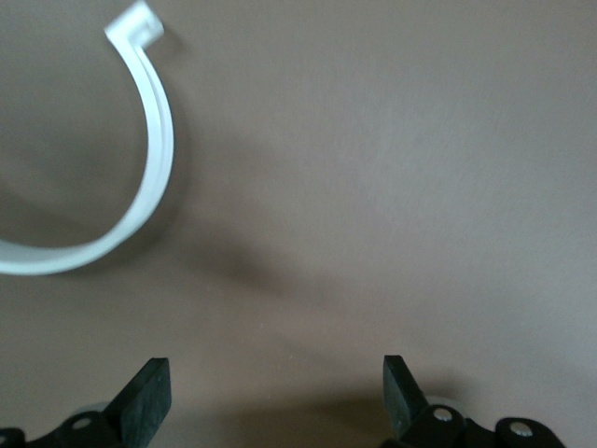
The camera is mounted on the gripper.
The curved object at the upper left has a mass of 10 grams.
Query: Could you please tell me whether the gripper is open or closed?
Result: The gripper is open, with a wide gap between its two fingers.
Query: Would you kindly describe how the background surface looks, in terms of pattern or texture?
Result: It looks mostly plain and smooth, with soft shadows across it.
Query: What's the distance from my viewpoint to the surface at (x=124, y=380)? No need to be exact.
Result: 25 cm
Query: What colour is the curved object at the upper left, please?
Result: White
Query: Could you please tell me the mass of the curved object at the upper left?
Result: 10 grams
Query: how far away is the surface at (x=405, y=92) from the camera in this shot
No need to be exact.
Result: 22 cm
